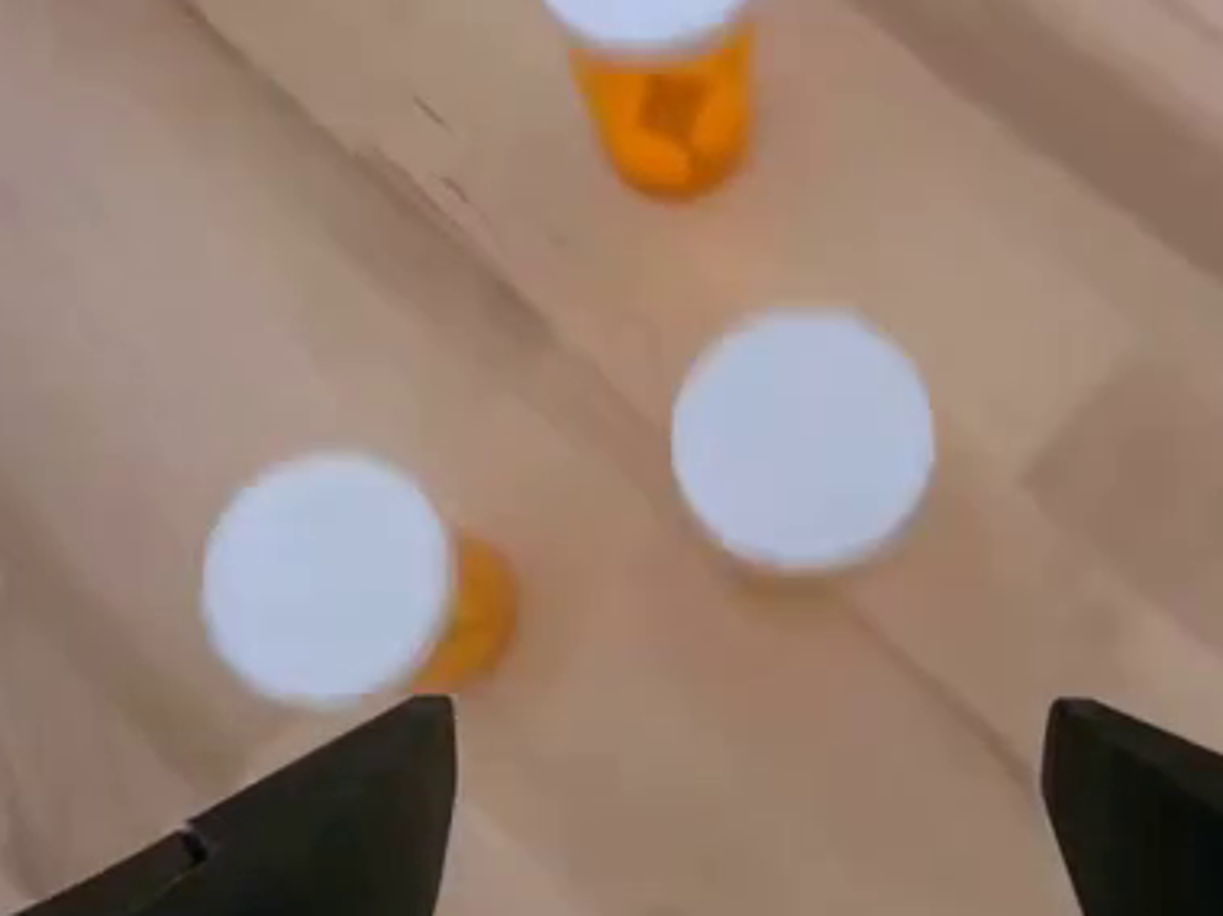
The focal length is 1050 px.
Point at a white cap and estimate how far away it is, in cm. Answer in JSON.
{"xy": [805, 427], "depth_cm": 17.9}
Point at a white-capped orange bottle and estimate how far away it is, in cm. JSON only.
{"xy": [653, 20], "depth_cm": 19.2}
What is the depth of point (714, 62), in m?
0.21
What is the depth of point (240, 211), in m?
0.27
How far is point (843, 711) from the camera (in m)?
0.24
